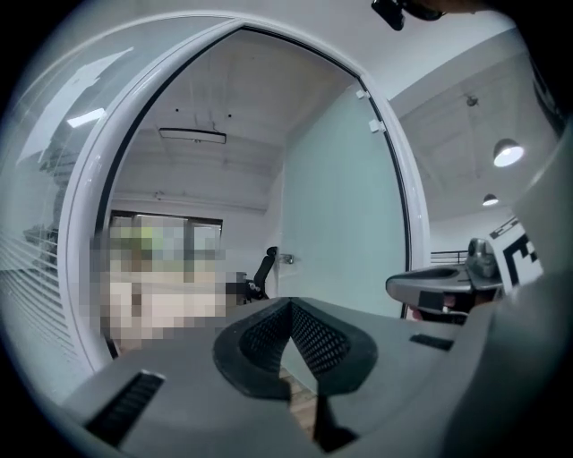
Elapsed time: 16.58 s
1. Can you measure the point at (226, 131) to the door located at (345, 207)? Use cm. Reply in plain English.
About 301 centimeters apart.
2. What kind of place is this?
Indoors, at a doorway to a room.
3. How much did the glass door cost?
Can't tell from the photo.
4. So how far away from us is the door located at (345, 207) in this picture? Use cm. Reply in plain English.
Roughly 71 centimeters from the viewpoint.
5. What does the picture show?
A fisheye view over a grey and black gripper shows a frosted glass door in a white frame, with a room beyond that is partly pixelated.
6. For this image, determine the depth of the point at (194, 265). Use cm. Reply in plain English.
Somewhere near 314 centimeters.
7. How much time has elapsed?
16.58 s
